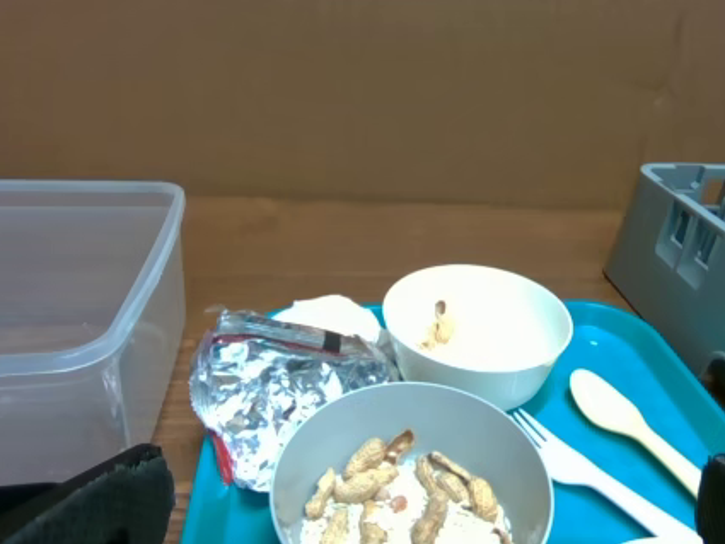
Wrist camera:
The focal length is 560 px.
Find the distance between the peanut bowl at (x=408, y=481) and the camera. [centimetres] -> 27.5
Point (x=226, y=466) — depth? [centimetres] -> 28.6
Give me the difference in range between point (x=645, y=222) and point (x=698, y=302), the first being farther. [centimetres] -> 7.0
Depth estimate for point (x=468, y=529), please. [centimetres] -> 24.9
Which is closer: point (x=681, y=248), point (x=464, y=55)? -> point (x=681, y=248)
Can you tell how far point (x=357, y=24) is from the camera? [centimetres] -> 53.8
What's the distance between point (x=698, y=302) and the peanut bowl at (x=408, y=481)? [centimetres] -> 24.6
